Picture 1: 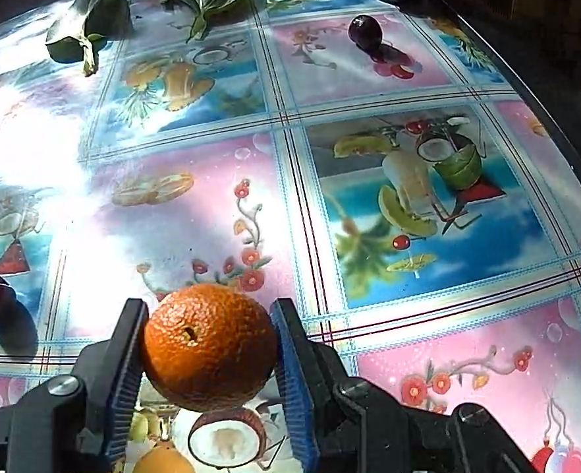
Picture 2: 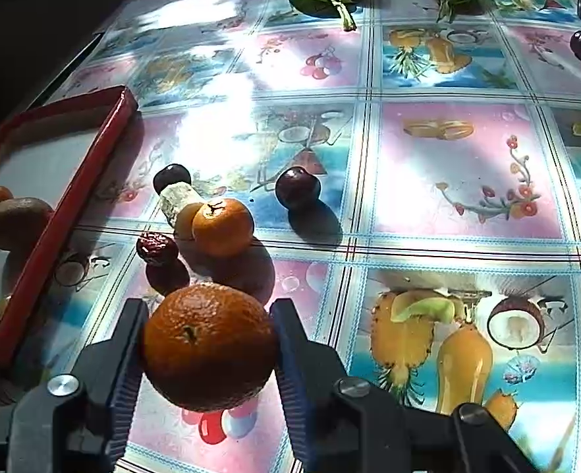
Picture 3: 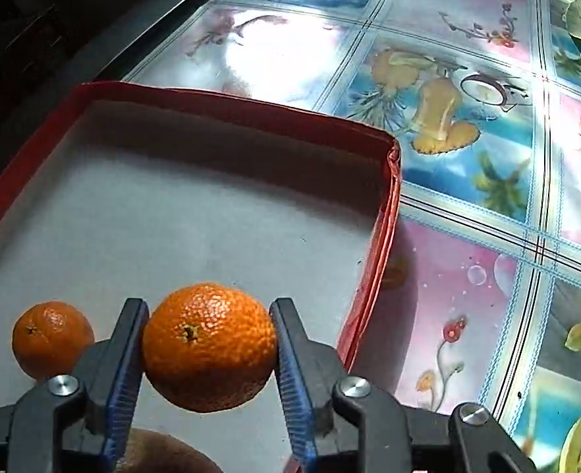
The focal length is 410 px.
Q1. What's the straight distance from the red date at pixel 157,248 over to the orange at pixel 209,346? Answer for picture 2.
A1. 15.1 cm

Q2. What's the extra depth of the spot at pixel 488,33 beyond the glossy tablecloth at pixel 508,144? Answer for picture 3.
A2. 5.9 cm

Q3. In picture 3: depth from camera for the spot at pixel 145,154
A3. 21.8 cm

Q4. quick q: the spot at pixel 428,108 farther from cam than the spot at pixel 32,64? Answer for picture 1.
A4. no

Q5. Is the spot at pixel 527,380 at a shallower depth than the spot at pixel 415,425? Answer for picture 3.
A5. no

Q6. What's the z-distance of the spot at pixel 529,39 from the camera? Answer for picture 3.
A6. 26.1 cm

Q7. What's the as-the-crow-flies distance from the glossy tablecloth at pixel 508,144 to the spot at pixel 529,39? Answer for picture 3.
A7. 13.8 cm

